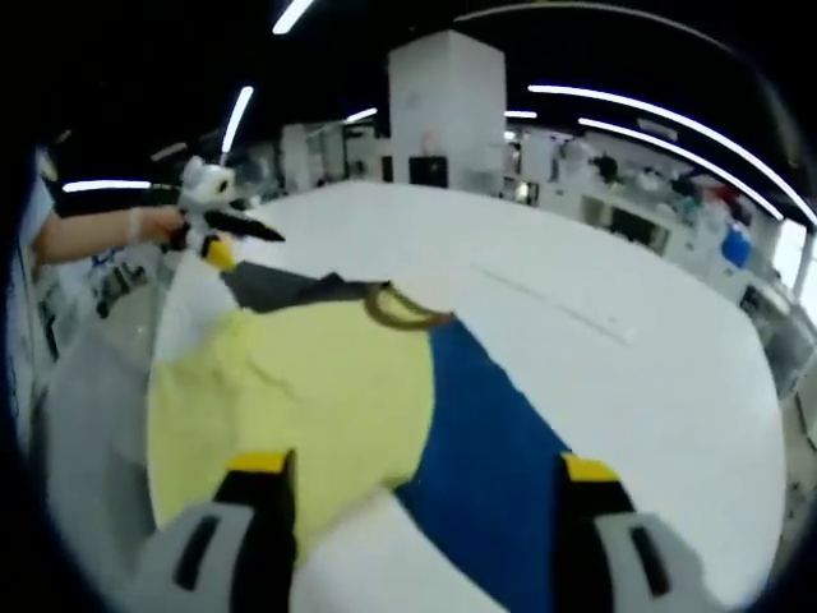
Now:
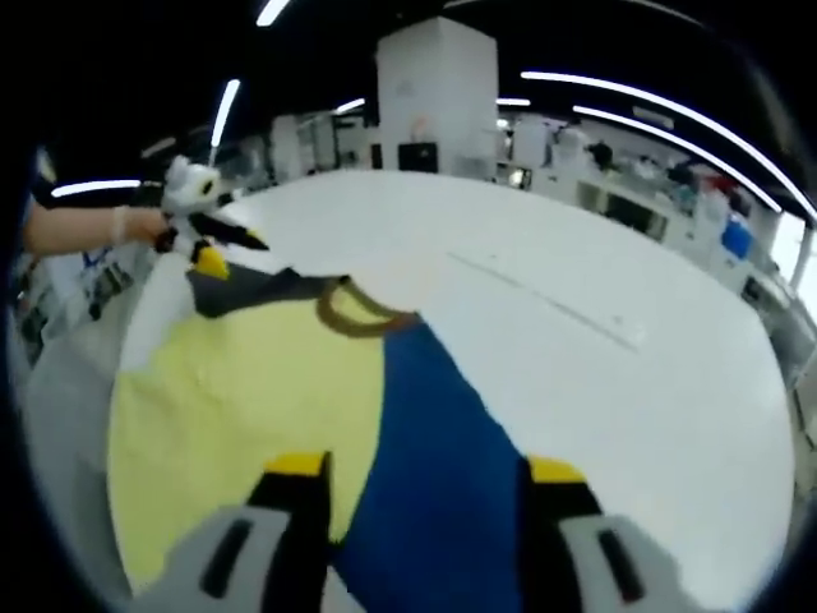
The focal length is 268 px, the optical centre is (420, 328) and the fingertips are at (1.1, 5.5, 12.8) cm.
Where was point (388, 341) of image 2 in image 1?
[432, 335]
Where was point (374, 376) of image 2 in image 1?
[424, 364]
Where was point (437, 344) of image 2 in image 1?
[471, 337]
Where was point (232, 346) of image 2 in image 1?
[285, 338]
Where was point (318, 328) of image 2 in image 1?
[368, 324]
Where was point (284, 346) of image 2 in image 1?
[340, 337]
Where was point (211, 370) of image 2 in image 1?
[264, 359]
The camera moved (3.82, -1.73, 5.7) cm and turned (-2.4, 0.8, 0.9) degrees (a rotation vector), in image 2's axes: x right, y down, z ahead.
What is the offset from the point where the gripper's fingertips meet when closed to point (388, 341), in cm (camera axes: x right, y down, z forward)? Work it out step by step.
Same point in image 1: (432, 335)
Lens distortion: small
Corrected for the turn = (432, 335) rotated by (2.4, -0.8, -0.9) degrees = (428, 324)
Disparity in x = 428 − 388 = 40 px
Pixels from centre = 428 − 420 = 8 px
Depth = (focal length × move right − pixels from centre × move ahead) ÷ disparity = (268 × 3.82 − 8 × 5.7) ÷ 40 = (1023.76 − 45.6) ÷ 40 = 978.16 ÷ 40 = 24.5 cm
Right of the camera = (x − centre x) × depth ÷ focal length = (388 − 420) × 24.5 ÷ 268 = -2.9 cm
Down from the camera = (y − centre y) × depth ÷ focal length = (341 − 328) × 24.5 ÷ 268 = 1.2 cm
From the fingertips = (right, down, depth) − fingertips = (-2.9, 1.2, 24.5) − (1.1, 5.5, 12.8) = (-4.0, -4.3, 11.7) cm
Is that point where the fingertips would close? no
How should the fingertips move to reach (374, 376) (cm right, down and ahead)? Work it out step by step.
Same point in image 1: (424, 364)
Lens distortion: small
Corrected for the turn = (424, 364) rotated by (2.4, -0.8, -0.9) degrees = (421, 353)
Disparity in x = 421 − 374 = 47 px
Pixels from centre = 421 − 420 = 1 px
Depth = (focal length × move right − pixels from centre × move ahead) ÷ disparity = (268 × 3.82 − 1 × 5.7) ÷ 47 = (1023.76 − 5.7) ÷ 47 = 1018.06 ÷ 47 = 21.7 cm
Right of the camera = (x − centre x) × depth ÷ focal length = (374 − 420) × 21.7 ÷ 268 = -3.7 cm
Down from the camera = (y − centre y) × depth ÷ focal length = (376 − 328) × 21.7 ÷ 268 = 3.9 cm
From the fingertips = (right, down, depth) − fingertips = (-3.7, 3.9, 21.7) − (1.1, 5.5, 12.8) = (-4.8, -1.6, 8.9) cm
Is that point where the fingertips would close? no
